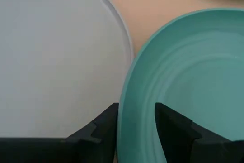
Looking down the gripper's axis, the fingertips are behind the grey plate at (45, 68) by 1.3 in.
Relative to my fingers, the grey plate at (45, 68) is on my left.
